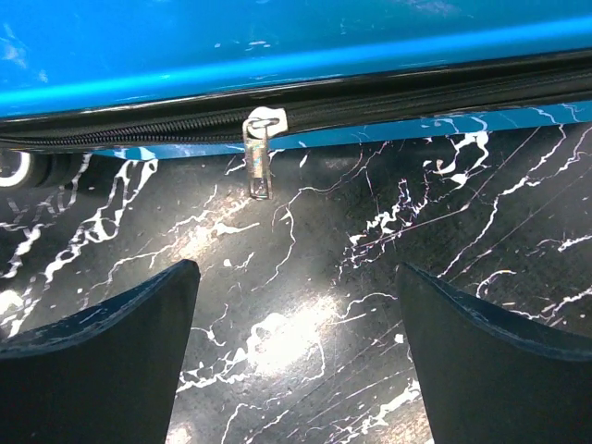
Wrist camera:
side-to-side offset of the wheel seen at 23,170 from fingertips
Answer in inches. No need to be exact. Spell it out.
eight inches left

Compute the distance along the gripper's forward axis from the finger tips to the wheel seen at 23,170. Answer in inches. No need to be exact. Spell it out.
four inches

